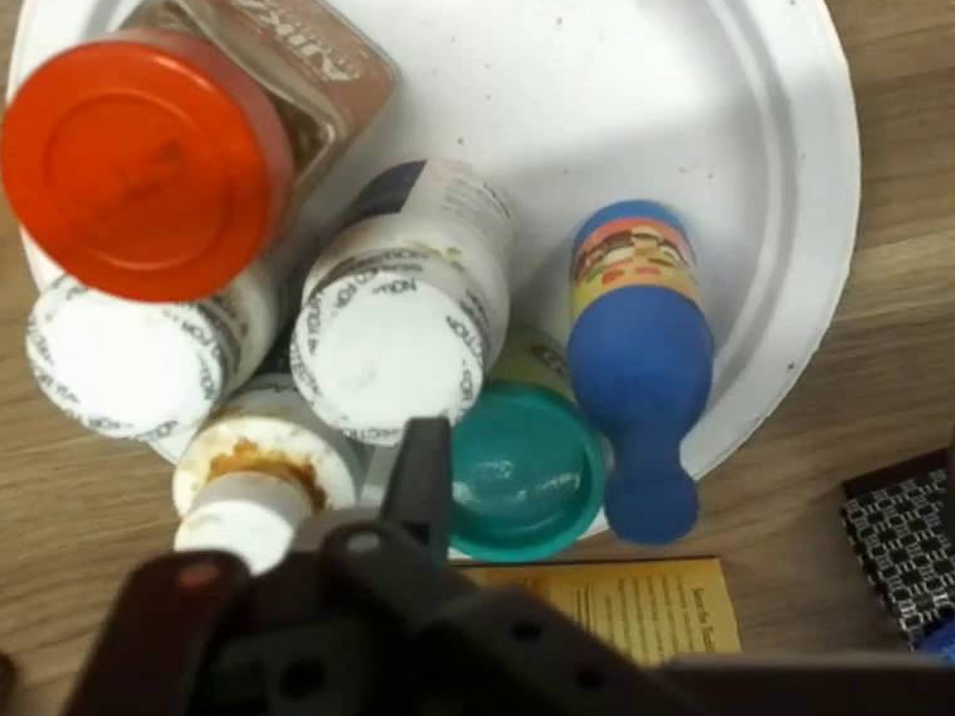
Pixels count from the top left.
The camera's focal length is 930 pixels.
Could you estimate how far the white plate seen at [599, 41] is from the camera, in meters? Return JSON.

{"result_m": 0.238}

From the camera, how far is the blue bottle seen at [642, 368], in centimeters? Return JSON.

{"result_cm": 18.6}

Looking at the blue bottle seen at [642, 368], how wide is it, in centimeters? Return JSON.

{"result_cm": 3.0}

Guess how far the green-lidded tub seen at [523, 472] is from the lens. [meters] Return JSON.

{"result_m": 0.230}

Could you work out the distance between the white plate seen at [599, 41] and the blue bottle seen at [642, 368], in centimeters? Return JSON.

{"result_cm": 9.7}

